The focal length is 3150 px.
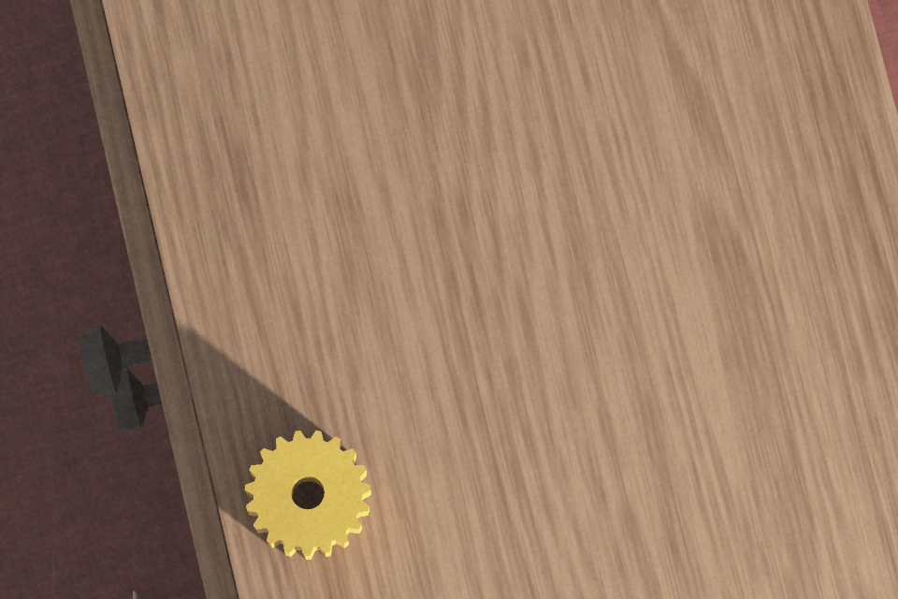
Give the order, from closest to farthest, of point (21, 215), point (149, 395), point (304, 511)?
point (304, 511) → point (149, 395) → point (21, 215)

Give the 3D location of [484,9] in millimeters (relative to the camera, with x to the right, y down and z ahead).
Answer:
(13, -109, 1186)

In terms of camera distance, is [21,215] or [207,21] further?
[21,215]

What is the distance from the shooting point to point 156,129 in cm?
117.6

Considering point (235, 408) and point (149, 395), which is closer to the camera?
point (235, 408)

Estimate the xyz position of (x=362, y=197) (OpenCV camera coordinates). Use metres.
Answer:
(-0.032, -0.038, 1.174)

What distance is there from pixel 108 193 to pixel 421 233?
1.051 feet

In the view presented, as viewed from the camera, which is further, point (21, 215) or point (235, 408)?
point (21, 215)

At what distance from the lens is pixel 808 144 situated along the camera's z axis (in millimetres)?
1181

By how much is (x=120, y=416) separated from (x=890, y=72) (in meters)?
0.399

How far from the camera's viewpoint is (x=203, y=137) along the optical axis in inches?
46.31

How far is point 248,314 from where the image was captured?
1167 millimetres

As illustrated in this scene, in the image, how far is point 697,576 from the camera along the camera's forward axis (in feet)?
3.795

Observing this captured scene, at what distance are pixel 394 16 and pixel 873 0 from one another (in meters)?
0.368

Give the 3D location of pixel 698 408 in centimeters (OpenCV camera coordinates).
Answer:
(9.2, 4.0, 116.6)

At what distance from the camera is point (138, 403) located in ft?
4.465

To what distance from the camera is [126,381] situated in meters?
1.360

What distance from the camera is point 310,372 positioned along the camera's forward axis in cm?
116.4

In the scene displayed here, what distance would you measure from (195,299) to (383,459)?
9.1 centimetres

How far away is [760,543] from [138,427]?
325mm

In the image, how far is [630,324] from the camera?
1.170m

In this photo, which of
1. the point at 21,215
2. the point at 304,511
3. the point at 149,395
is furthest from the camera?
the point at 21,215

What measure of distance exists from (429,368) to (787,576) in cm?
15.2
